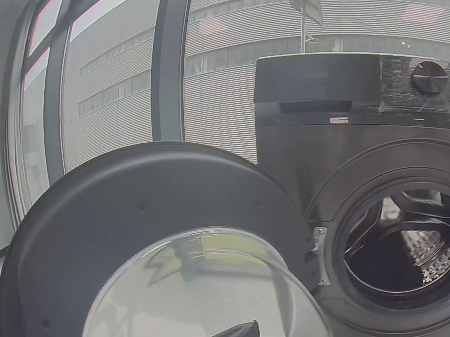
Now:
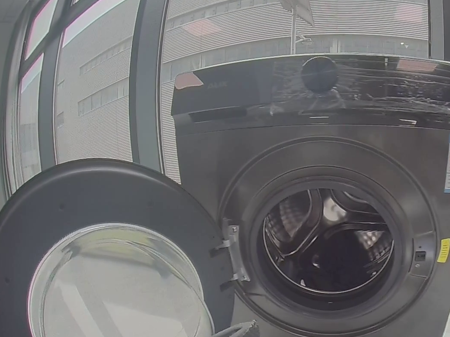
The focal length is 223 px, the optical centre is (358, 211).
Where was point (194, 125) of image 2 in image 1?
[284, 116]
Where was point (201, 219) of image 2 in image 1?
[300, 220]
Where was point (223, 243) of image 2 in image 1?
[314, 246]
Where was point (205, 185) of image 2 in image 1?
[291, 183]
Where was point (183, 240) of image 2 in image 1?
[283, 245]
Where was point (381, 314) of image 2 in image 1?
out of view
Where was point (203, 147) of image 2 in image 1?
[294, 141]
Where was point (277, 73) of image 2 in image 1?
[384, 71]
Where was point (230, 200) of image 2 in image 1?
[320, 200]
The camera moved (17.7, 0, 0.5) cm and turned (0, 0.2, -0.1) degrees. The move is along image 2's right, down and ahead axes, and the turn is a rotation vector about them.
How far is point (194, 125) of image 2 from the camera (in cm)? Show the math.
In image 1: (284, 116)
Lens distortion: too large to triangulate
Estimated depth ≈ 33.8 cm
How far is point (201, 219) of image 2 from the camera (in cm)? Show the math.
In image 1: (300, 220)
Lens distortion: too large to triangulate
Estimated depth ≈ 33.2 cm
